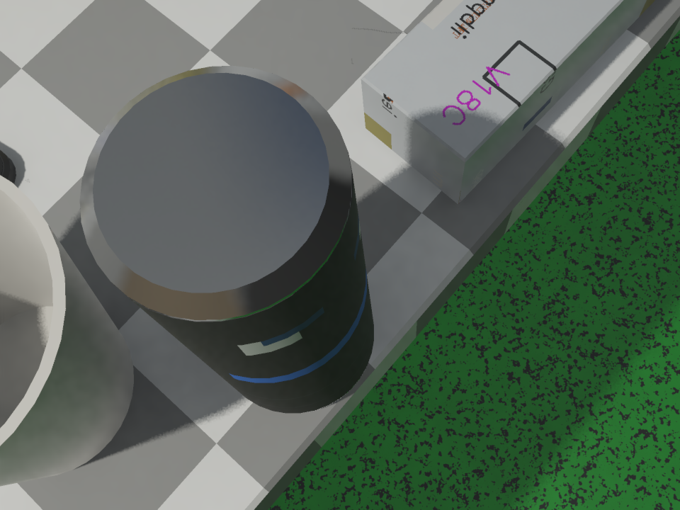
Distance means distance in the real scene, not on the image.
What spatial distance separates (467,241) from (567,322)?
787 mm

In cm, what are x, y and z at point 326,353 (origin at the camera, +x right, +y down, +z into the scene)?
(-0.3, 2.5, 20.7)

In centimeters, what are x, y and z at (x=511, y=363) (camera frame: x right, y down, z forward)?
(21.2, 13.4, 102.3)

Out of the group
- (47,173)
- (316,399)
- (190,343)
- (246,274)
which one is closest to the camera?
(246,274)

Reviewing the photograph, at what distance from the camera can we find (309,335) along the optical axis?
0.600ft

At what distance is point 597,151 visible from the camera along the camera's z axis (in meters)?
1.104

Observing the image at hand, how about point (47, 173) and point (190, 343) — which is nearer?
point (190, 343)

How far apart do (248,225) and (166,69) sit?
18.7 cm

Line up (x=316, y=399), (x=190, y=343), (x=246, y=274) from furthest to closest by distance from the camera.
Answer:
(x=316, y=399)
(x=190, y=343)
(x=246, y=274)

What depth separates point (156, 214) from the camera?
154 millimetres

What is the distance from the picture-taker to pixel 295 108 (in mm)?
159

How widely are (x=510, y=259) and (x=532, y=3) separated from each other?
81.0 cm

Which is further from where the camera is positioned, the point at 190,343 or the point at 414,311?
the point at 414,311

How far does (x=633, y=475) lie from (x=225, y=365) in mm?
890

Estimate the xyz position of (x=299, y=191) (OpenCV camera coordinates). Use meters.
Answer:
(-0.008, -0.012, 0.154)

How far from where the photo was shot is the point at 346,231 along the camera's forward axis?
159 mm

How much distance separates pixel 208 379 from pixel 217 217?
0.138 meters

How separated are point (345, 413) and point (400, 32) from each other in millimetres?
145

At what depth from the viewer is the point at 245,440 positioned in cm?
27.3

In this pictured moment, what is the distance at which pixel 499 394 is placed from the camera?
1.012 m

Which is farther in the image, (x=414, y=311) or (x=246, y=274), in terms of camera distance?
(x=414, y=311)

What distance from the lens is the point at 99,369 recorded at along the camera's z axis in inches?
9.06

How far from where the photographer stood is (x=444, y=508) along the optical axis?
97.5 centimetres
